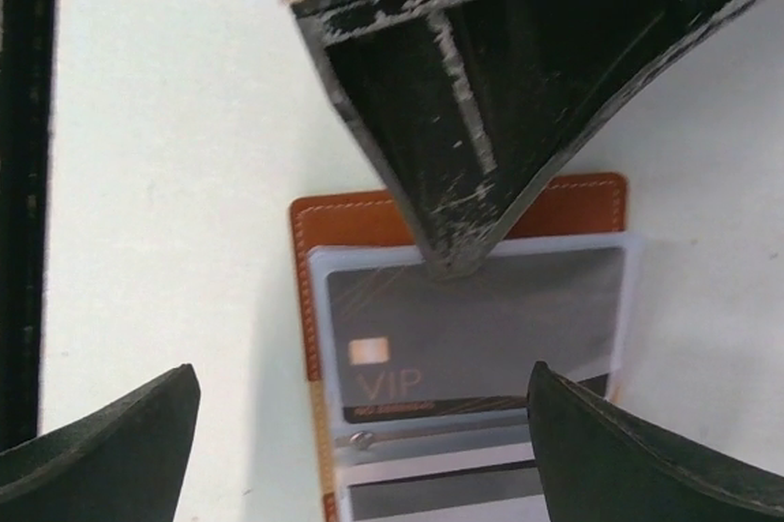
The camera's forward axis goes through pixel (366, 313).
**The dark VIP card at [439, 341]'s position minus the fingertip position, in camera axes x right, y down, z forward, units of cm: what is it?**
2.4, -0.9, 2.8

